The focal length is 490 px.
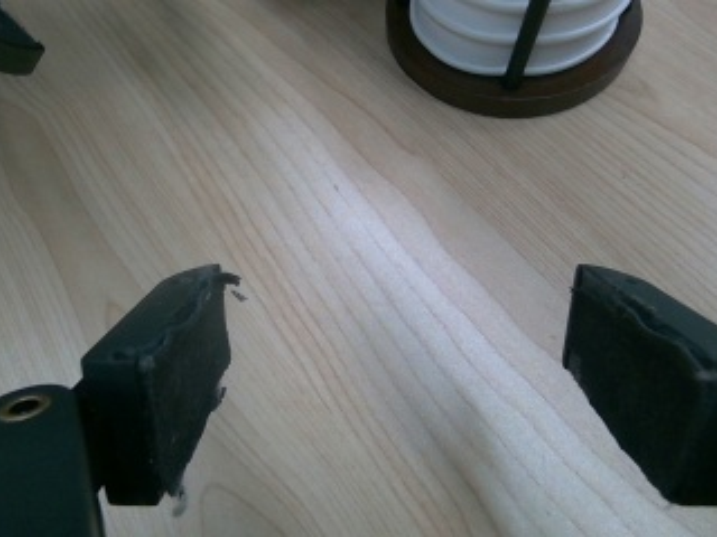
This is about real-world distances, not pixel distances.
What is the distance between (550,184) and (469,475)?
0.359 ft

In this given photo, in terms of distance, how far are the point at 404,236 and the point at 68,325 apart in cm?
12.6

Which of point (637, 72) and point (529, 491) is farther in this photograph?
point (637, 72)

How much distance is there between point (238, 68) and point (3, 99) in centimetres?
11.1

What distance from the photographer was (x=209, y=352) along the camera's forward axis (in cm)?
8.8

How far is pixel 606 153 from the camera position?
0.619ft

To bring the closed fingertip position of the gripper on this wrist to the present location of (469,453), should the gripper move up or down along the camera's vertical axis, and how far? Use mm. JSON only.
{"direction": "down", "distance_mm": 48}

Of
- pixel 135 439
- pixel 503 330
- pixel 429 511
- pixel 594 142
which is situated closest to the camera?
pixel 135 439

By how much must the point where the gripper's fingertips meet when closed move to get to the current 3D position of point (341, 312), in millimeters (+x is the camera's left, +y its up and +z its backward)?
(14, -7, -57)

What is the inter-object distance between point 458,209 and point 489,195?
0.044 feet

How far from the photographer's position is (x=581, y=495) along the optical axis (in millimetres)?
140

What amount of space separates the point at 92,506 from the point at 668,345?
7.7 centimetres

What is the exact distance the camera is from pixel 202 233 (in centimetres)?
18.6

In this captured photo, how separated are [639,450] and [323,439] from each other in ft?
0.31

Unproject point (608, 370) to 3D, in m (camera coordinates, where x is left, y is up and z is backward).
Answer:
(-0.045, -0.018, -0.087)

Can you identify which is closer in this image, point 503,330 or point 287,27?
point 503,330

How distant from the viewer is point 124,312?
17.5 cm

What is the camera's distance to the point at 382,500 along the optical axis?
0.471ft

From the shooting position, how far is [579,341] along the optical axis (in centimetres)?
9.6

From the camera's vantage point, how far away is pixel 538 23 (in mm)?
162

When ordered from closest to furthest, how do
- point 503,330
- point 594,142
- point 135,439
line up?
point 135,439 < point 503,330 < point 594,142

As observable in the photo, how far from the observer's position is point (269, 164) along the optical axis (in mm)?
197

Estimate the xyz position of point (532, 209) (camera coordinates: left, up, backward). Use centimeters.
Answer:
(-6.4, 2.2, -18.0)

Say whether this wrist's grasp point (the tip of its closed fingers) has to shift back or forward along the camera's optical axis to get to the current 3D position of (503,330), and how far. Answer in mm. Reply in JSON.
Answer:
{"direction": "forward", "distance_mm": 50}

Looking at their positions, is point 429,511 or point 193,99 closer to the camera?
point 429,511

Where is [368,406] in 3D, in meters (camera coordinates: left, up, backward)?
(-0.003, -0.044, -0.155)

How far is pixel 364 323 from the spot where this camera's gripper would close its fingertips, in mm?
56
